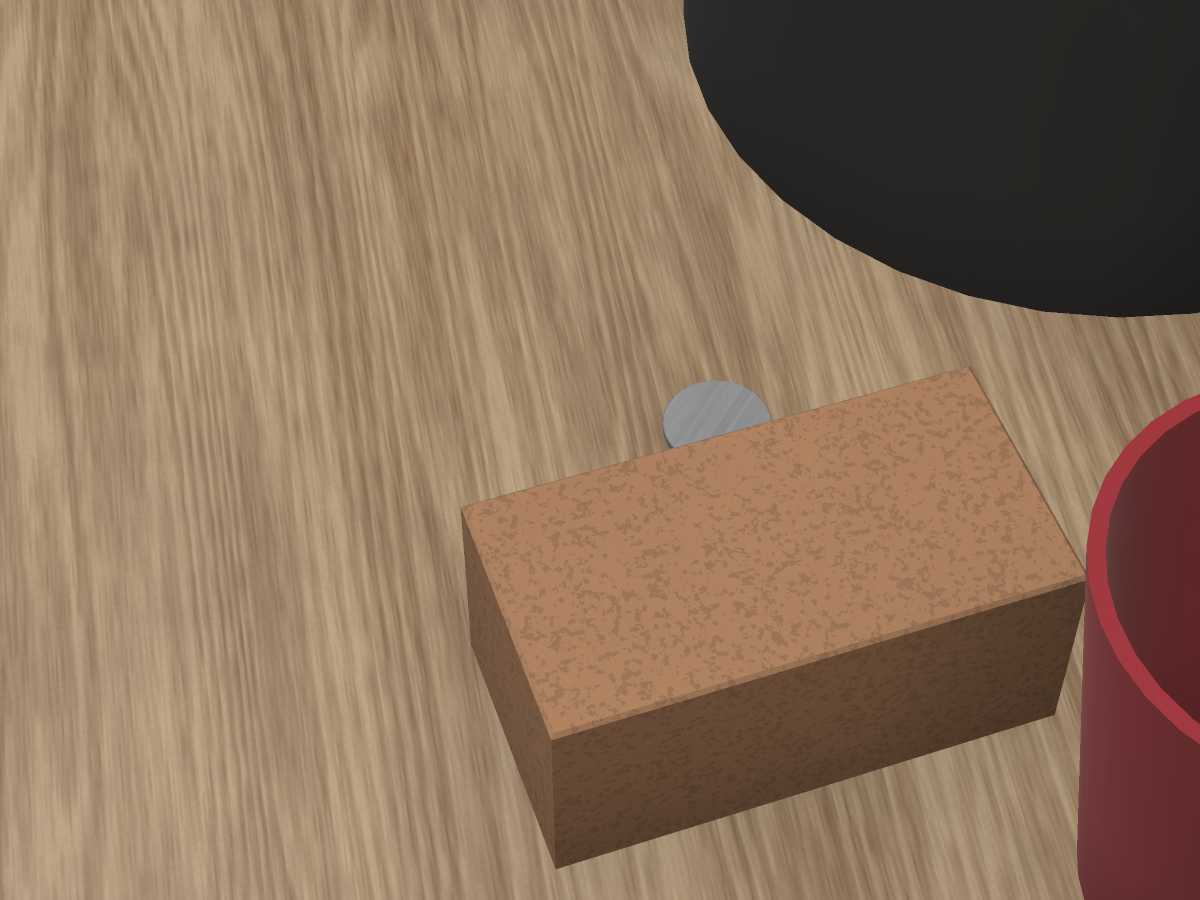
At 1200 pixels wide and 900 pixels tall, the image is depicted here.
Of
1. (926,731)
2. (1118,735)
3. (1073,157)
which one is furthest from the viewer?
(1073,157)

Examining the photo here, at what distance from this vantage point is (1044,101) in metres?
0.52

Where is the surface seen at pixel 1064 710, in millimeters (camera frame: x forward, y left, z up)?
(505, -92, -52)

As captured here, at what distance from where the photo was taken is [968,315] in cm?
56.8

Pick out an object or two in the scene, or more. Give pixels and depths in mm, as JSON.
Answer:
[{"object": "box", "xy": [768, 612], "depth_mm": 461}]

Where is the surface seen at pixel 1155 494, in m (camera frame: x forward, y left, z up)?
(0.433, -0.095, -0.008)

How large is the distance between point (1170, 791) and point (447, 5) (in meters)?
0.31

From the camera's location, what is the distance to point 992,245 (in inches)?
21.90

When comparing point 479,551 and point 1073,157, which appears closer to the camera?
point 479,551

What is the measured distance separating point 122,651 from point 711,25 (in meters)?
0.20

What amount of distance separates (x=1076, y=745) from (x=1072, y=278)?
11.3 cm

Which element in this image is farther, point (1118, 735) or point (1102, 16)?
point (1102, 16)

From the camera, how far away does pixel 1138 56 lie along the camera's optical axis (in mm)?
503

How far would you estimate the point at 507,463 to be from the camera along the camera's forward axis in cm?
54.3

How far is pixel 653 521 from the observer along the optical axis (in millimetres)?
474

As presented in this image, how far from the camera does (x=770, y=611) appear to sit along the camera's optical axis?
1.513ft

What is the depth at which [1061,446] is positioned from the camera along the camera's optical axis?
1.790 feet

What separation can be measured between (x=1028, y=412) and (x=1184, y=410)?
12.5 centimetres
